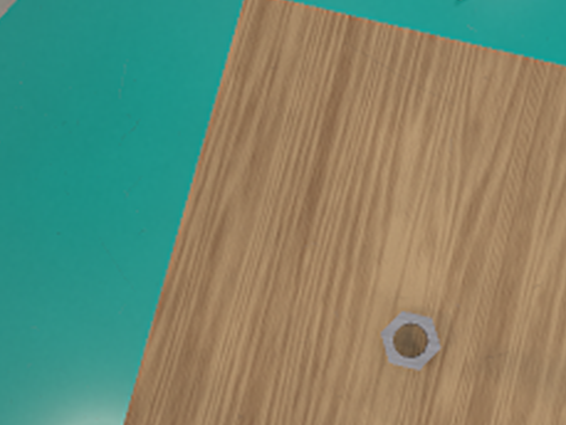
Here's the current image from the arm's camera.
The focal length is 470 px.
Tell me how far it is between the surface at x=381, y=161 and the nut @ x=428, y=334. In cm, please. around 9.5 centimetres
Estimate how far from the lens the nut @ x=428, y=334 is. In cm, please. around 20.7 centimetres
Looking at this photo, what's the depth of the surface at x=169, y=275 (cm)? around 25.9 centimetres
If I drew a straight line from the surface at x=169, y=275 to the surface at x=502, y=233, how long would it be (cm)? around 17.3 centimetres
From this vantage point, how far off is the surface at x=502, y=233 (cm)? around 22.5 centimetres
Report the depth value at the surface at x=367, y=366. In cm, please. around 22.2 centimetres
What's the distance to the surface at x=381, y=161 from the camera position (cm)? around 25.1 centimetres
